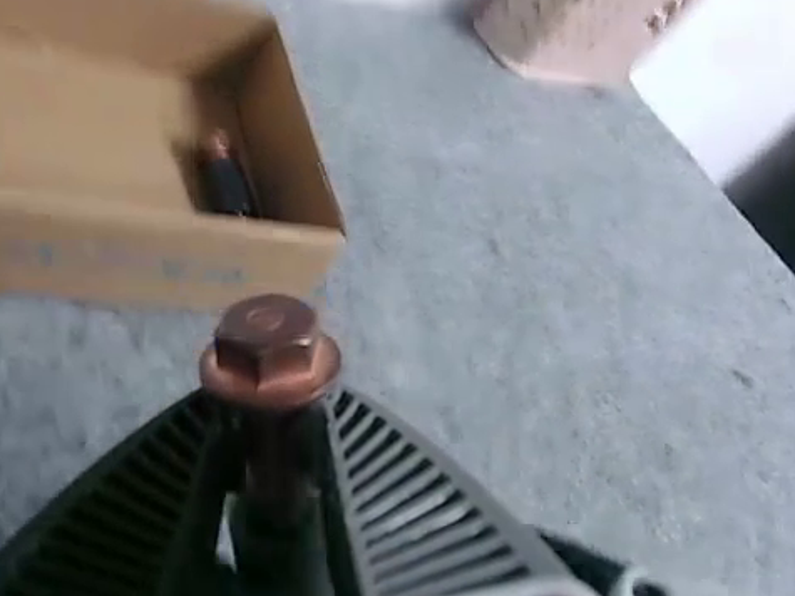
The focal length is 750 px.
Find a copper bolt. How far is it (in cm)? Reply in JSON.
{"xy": [271, 352], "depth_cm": 11.4}
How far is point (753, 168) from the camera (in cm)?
89.5
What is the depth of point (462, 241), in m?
0.39
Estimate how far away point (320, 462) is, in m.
0.11
